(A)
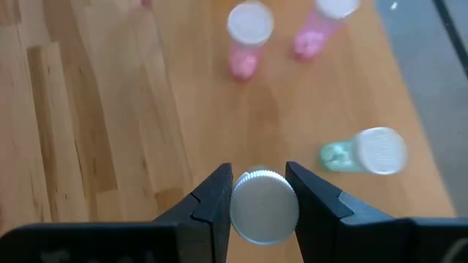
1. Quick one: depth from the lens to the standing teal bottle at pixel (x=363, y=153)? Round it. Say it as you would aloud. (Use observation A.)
Thirteen centimetres
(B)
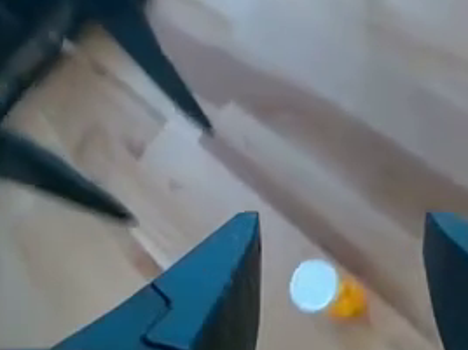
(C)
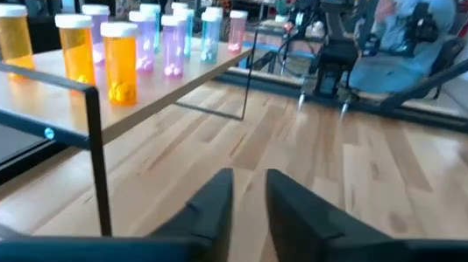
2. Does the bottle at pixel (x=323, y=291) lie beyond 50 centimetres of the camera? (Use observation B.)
No
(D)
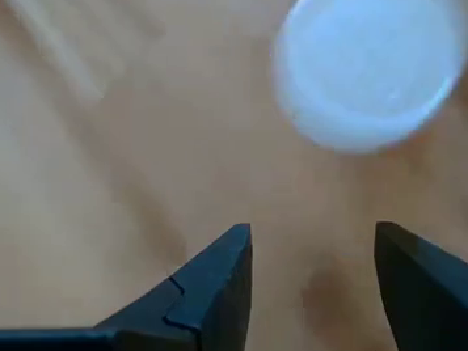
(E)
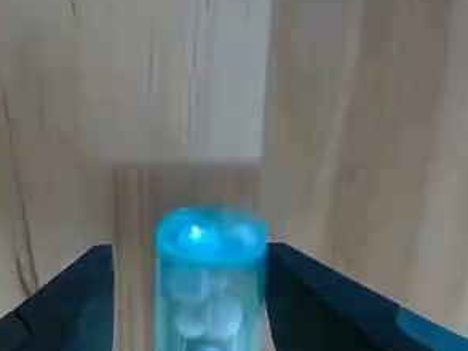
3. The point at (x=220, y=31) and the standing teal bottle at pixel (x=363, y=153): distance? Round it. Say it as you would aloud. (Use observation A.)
Fifteen centimetres
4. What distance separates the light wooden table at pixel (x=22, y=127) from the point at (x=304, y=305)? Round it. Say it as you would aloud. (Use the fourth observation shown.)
Twelve centimetres
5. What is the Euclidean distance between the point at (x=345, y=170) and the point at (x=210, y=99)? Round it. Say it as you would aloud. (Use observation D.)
Five centimetres
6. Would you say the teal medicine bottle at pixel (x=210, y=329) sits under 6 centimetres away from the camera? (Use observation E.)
No
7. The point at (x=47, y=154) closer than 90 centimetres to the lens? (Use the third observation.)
Yes
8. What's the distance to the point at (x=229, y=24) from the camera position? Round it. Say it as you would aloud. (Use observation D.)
Thirteen centimetres
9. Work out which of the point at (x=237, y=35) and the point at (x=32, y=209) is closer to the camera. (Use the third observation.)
The point at (x=32, y=209)
